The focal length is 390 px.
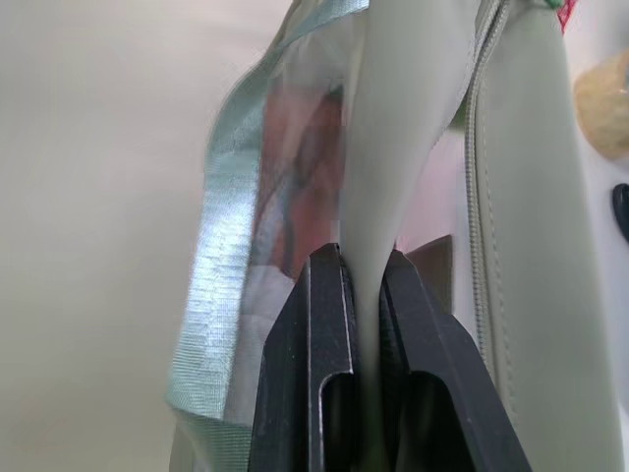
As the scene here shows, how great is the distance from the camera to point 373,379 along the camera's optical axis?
0.07m

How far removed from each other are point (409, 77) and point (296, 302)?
0.154ft

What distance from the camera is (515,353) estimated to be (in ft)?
0.29

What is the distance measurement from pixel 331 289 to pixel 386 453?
29 millimetres

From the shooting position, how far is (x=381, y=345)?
0.07 meters

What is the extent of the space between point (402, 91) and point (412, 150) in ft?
0.04

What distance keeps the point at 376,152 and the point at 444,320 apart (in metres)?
0.03

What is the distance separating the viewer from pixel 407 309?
0.06 meters

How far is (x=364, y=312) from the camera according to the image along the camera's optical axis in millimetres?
69

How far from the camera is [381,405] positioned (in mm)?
65

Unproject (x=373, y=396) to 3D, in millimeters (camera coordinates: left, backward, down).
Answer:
(-11, -65, 27)

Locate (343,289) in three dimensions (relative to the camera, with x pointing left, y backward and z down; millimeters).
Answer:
(-6, -68, 9)

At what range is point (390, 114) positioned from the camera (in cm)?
7.3

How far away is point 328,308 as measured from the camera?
6.5cm

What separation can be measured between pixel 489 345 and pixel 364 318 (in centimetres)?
4.0

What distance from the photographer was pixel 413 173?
0.07 metres

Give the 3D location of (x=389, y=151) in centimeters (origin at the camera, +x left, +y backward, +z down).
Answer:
(-1.5, -7.2, -1.6)

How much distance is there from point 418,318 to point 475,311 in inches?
1.39
